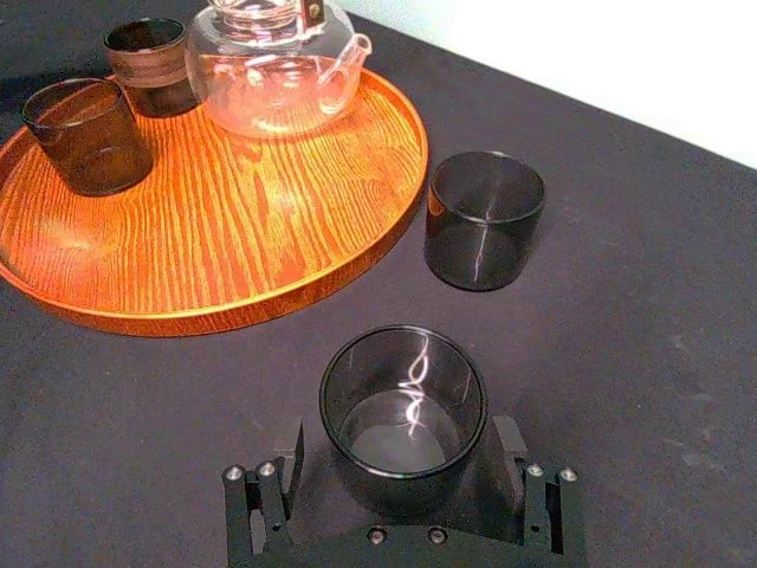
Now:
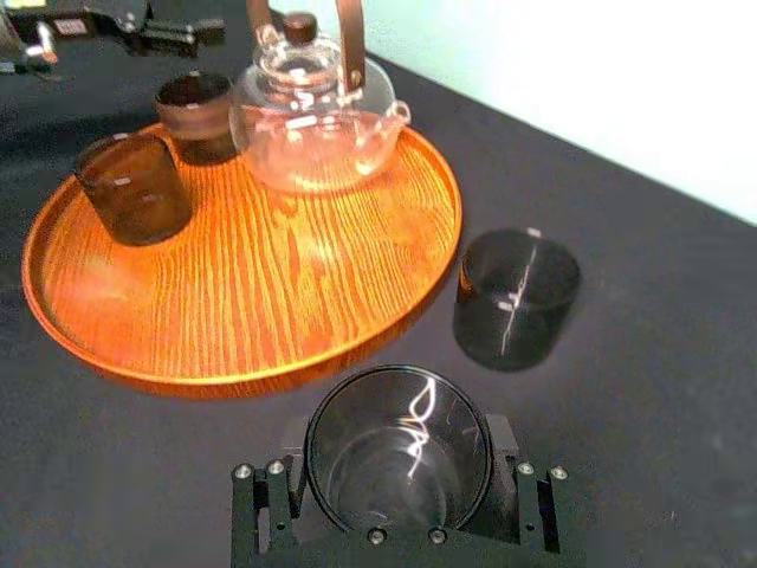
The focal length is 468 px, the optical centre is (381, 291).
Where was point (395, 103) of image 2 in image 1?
[356, 36]
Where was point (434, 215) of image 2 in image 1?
[401, 154]
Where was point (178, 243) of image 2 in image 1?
[140, 191]
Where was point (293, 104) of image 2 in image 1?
[252, 42]
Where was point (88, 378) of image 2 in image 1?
[55, 323]
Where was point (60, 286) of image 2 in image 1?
[18, 239]
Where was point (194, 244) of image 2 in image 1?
[158, 192]
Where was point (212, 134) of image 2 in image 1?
[168, 80]
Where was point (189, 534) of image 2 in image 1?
[173, 458]
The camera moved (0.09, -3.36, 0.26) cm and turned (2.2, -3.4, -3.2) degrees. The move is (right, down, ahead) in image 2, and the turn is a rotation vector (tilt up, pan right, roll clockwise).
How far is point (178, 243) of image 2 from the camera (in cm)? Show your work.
In image 1: (140, 191)
Lens distortion: small
Corrected for the turn = (140, 191) rotated by (-2.2, 3.4, 3.2) degrees = (181, 200)
Disparity in y = 200 - 243 = -43 px
Pixels from centre = 200 - 291 = -91 px
Depth = (focal length * move down - pixels from centre * move ahead) / disparity = (468 * (-3.36) - (-91) * 0.26) / (-43) = (-1572.48 - (-23.66)) / (-43) = -1548.82 / (-43) = 36.0 cm
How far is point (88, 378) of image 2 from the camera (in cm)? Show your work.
In image 1: (55, 323)
Lens distortion: small
Corrected for the turn = (55, 323) rotated by (-2.2, 3.4, 3.2) degrees = (92, 323)
Disparity in y = 323 - 378 = -55 px
Pixels from centre = 323 - 291 = 32 px
Depth = (focal length * move down - pixels from centre * move ahead) / disparity = (468 * (-3.36) - 32 * 0.26) / (-55) = (-1572.48 - 8.32) / (-55) = -1580.8 / (-55) = 28.7 cm
